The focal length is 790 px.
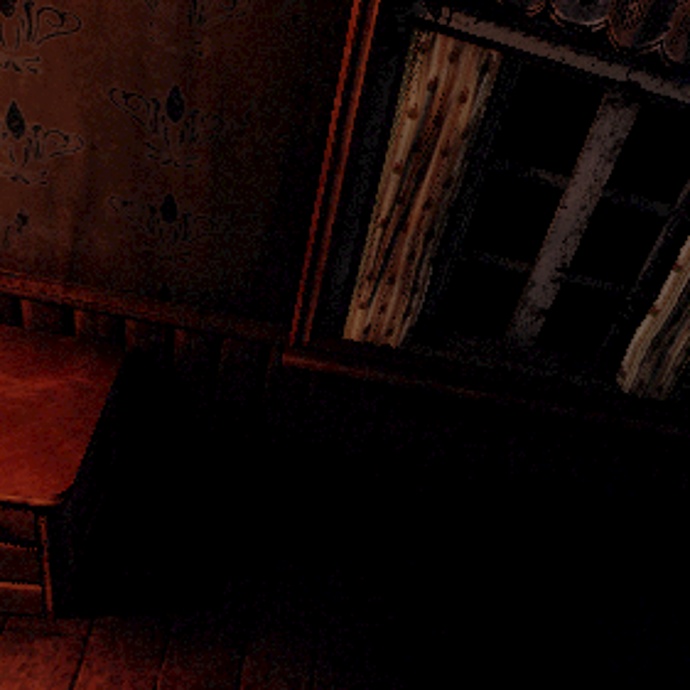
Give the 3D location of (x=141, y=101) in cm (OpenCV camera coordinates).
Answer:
(-52, -65, 237)

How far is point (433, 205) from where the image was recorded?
7.94ft

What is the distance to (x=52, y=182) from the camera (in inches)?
101

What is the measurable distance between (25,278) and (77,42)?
0.81m

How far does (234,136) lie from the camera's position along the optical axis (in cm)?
240

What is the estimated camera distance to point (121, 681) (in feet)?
8.80

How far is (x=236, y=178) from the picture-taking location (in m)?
2.48

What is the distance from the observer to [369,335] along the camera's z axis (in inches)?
108

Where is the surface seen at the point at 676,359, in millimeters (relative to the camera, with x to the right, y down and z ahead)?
(1228, 55, 2716)

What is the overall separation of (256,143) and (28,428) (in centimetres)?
106

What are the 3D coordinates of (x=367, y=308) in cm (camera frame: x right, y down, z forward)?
(10, -11, 267)

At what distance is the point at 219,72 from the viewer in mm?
2289

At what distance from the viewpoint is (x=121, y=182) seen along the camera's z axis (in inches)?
99.7

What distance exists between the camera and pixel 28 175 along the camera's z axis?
255 cm
